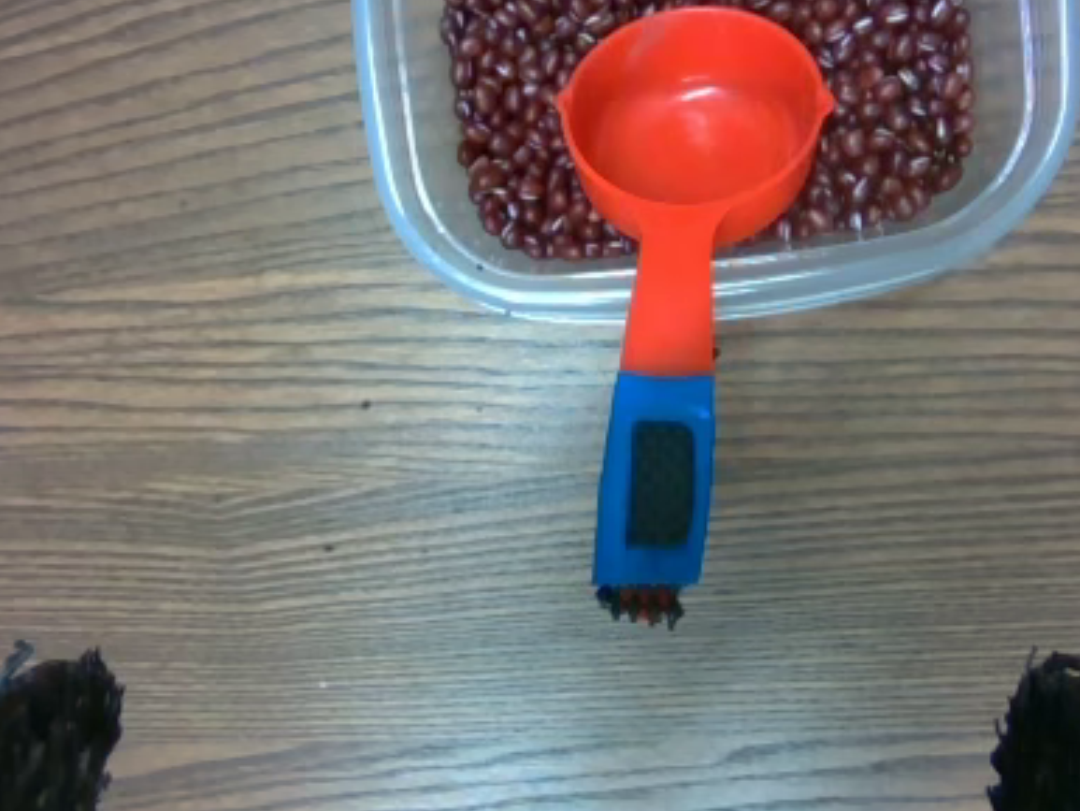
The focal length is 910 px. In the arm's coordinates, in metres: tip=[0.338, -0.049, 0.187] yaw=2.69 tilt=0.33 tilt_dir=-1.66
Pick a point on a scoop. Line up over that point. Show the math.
Scoop: pixel (697, 102)
Where the gripper would land: (625, 489)
Error right in the picture: about 0.014 m
Error up in the picture: about 0.091 m
Picture right, in the arm's axes = (cos(yaw), sin(yaw)) = (cos(2.69), sin(2.69)) = (-0.900, 0.436)
Picture up, in the arm's axes = (-sin(yaw), cos(yaw)) = (-0.436, -0.900)
Move = error right * picture right + error up * picture up = 0.014 * (-0.900, 0.436) + 0.091 * (-0.436, -0.900) = (-0.052, -0.076) m
Target = tip + move = (0.338, -0.049) + (-0.052, -0.076) = (0.286, -0.125) m
Length of the move = sqrt((-0.052)^2 + (-0.076)^2) = 0.092 m
Lined up before the move (within 0.02 m)? 0.092 >= 0.02, so no
